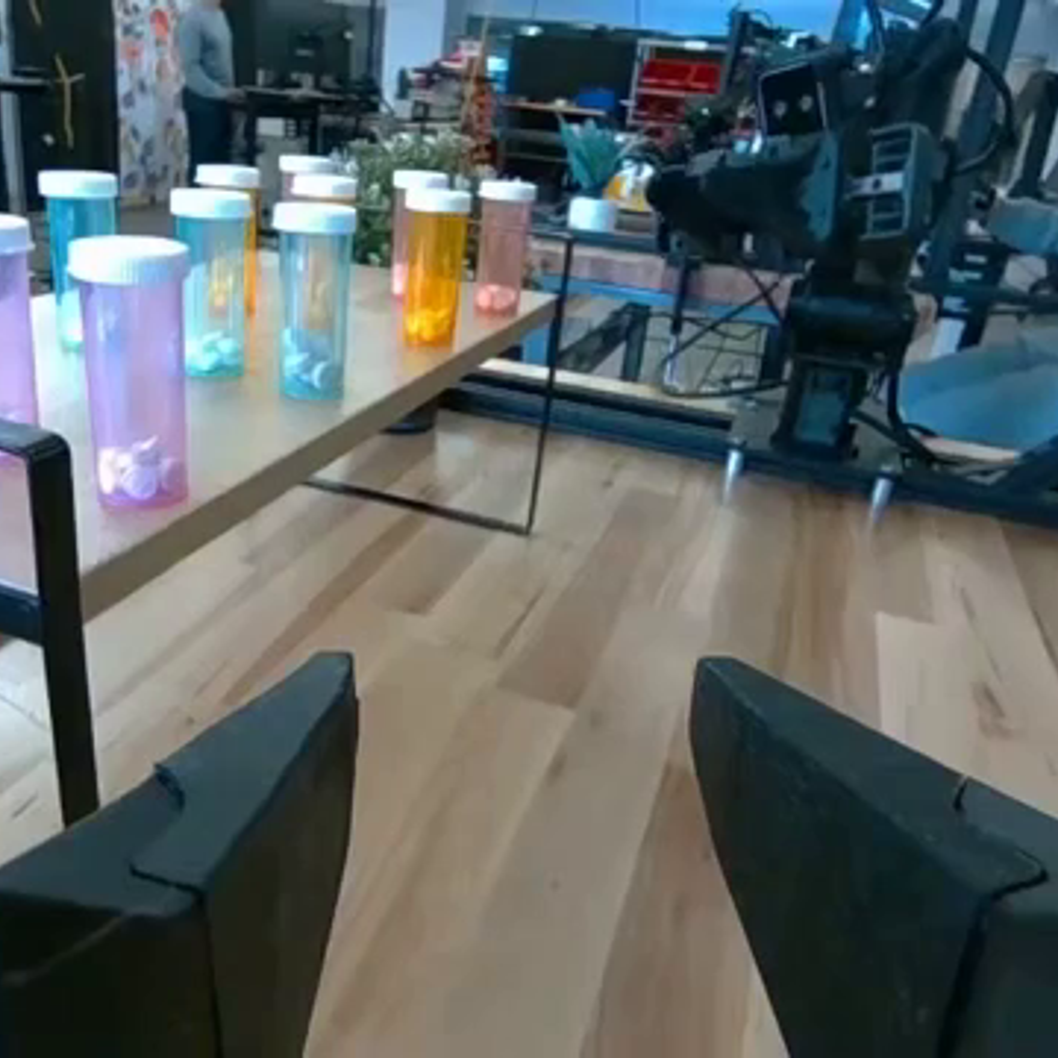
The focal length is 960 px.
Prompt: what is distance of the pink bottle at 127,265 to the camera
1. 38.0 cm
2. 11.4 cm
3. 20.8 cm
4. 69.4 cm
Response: 3

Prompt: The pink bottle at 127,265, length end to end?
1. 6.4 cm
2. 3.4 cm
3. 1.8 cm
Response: 1

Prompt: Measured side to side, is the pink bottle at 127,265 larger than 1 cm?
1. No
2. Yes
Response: 2

